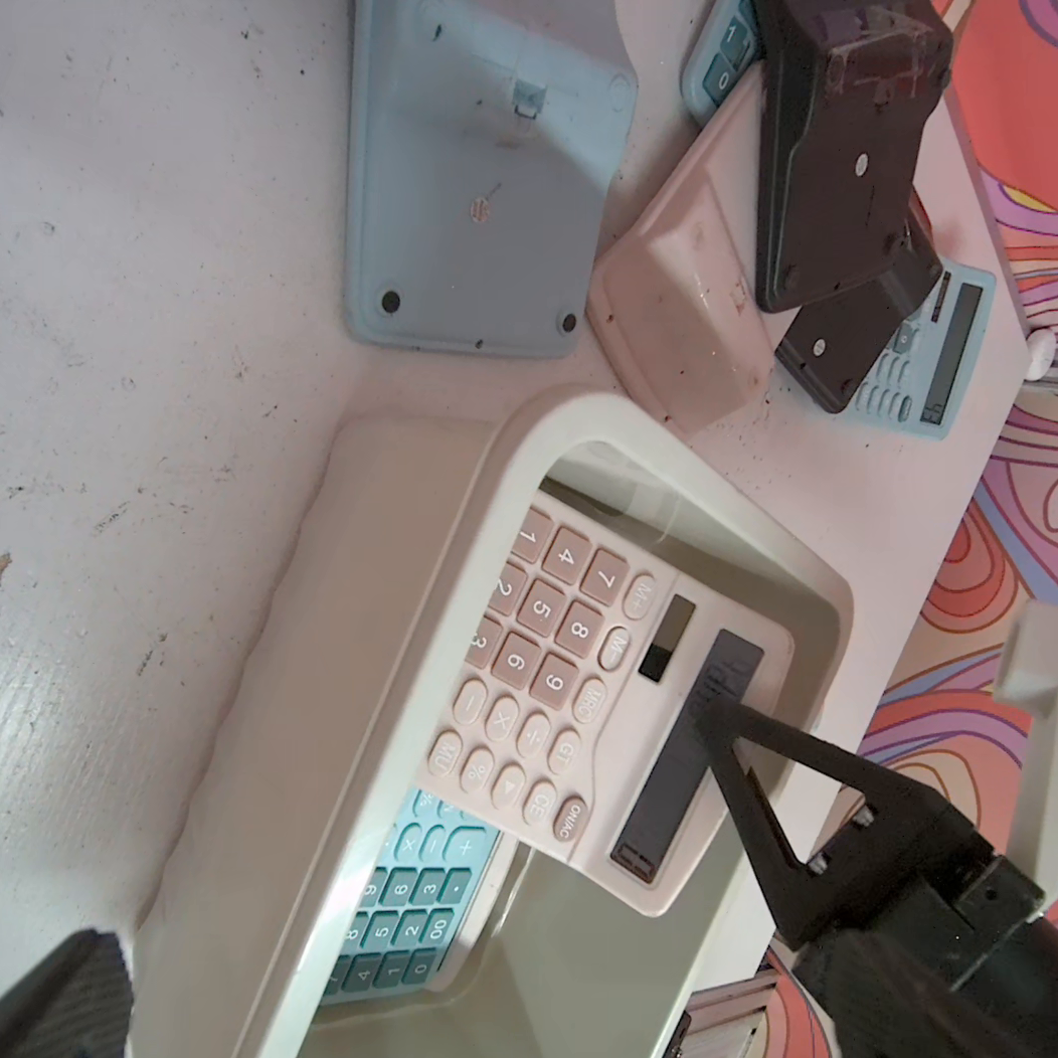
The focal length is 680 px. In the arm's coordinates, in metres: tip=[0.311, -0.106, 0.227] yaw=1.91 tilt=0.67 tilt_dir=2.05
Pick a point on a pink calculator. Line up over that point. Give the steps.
Pink calculator: pixel (547, 689)
Where the gripper would land: (163, 560)
Gap right in the image ≈ 0.106 m
Gap up in the image ≈ -0.046 m
Image right, in the arm's axes = (cos(yaw), sin(yaw)) = (cos(1.91), sin(1.91)) = (-0.333, 0.943)
Image up, in the arm's axes = (-sin(yaw), cos(yaw)) = (-0.943, -0.333)
Move = gap right × image right + gap up × image up = 0.106 × (-0.333, 0.943) + (-0.046) × (-0.943, -0.333) = (0.008, 0.115) m
Goal = tip + move = (0.311, -0.106) + (0.008, 0.115) = (0.319, 0.009) m
Distance to move = √(0.008² + 0.115²) = 0.115 m
Already lined up (within 0.02 m)? 0.115 ≥ 0.02, so no
